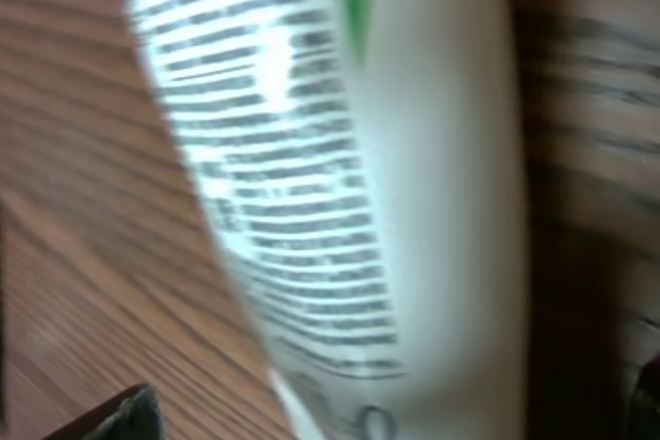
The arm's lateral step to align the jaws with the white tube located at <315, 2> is 0.8 centimeters to the left.
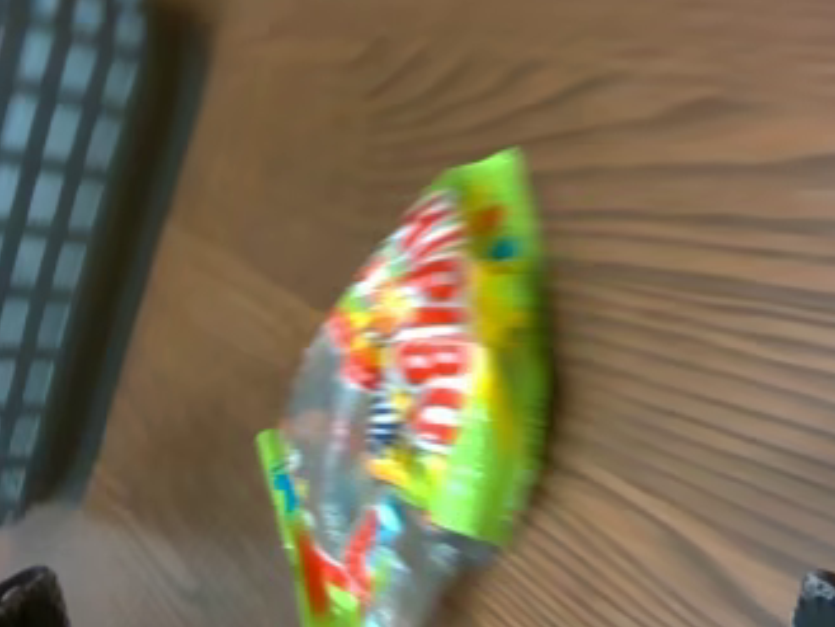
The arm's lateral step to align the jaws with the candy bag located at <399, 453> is 0.9 centimeters to the left.
